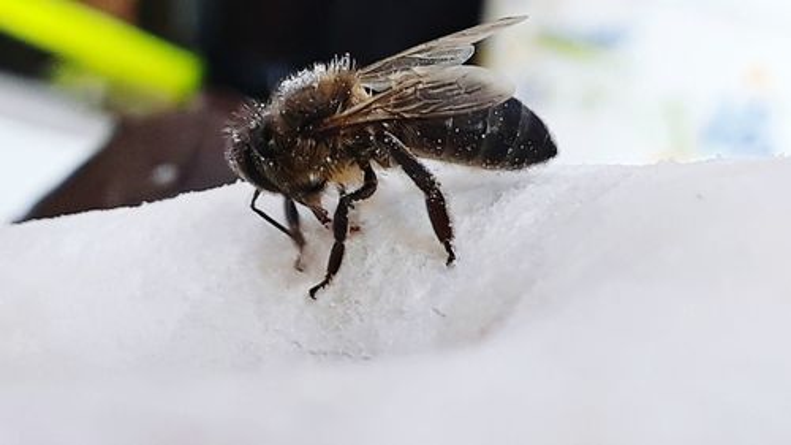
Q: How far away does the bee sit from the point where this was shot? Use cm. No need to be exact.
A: roughly 8 centimeters
